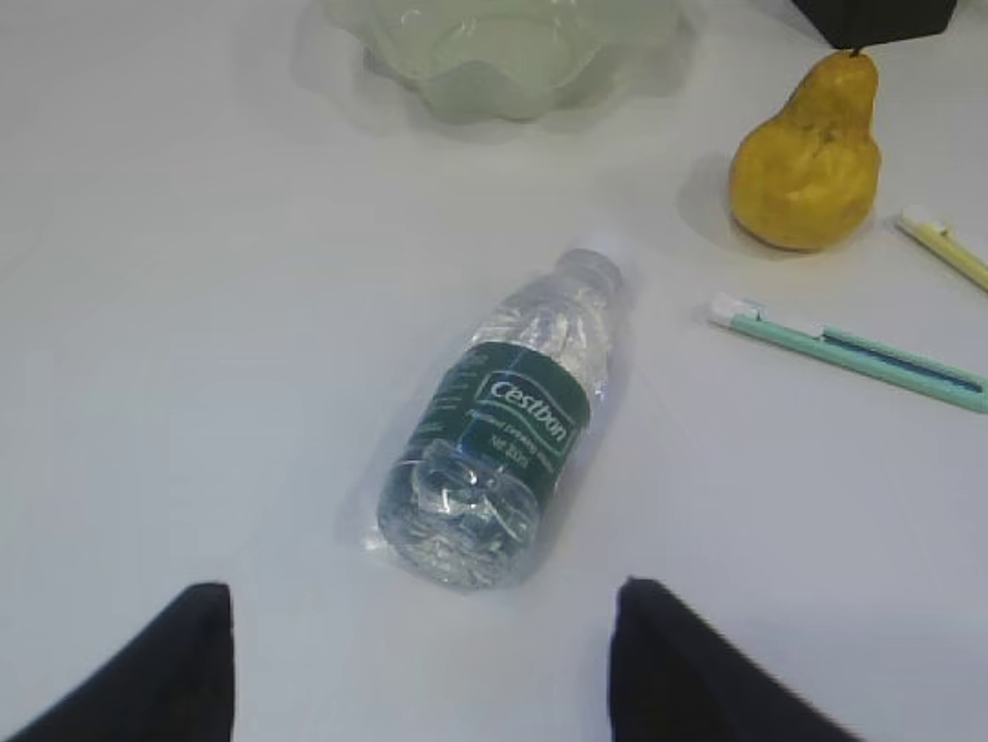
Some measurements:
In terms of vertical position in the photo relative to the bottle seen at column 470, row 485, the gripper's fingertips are further down.
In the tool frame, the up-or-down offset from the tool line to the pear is 17mm up.
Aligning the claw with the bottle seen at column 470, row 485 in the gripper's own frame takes 20mm right and 70mm down.
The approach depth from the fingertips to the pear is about 331mm.
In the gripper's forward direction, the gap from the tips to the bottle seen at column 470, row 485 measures 193mm.
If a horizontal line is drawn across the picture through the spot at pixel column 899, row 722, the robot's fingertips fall above it.
